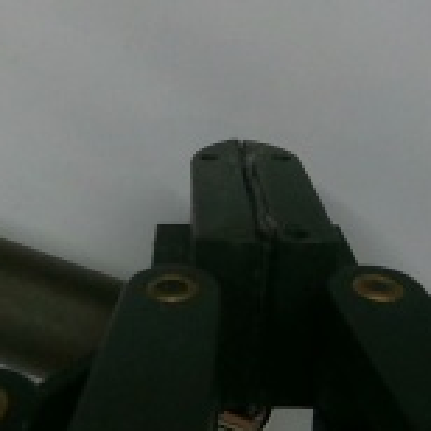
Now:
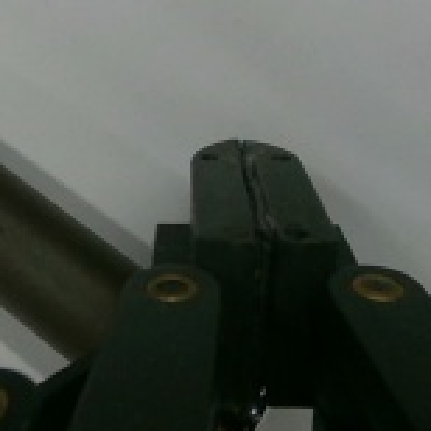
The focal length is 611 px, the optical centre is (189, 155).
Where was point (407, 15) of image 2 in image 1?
[361, 105]
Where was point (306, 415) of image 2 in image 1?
on the gripper
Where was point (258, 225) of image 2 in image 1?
on the gripper
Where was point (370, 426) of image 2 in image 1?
on the gripper
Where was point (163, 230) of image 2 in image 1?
on the gripper
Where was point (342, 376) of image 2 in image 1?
on the gripper
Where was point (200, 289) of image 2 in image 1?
on the gripper
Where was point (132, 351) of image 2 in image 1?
on the gripper
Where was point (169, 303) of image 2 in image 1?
on the gripper
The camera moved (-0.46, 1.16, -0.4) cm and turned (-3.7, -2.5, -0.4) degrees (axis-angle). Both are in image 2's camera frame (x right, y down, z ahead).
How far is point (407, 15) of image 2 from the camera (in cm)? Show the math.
Match in image 1: (361, 105)
Lens distortion: small
With the camera's turn undone = (361, 105) rotated by (3.7, 2.5, 0.4) degrees = (392, 65)
Shift in y = 65 - 15 = 50 px
Pixels from centre = 65 - 155 = -90 px
Depth = (focal length × move down - pixels from centre × move ahead) / shift = (611 × 1.16 - (-90) × (-0.4)) / 50 = (708.76 - 36) / 50 = 672.76 / 50 = 13.5 cm
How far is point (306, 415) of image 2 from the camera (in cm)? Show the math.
Match in image 1: it moves with the camera, so can't triangulate
Depth by eye ≈ 9.0 cm
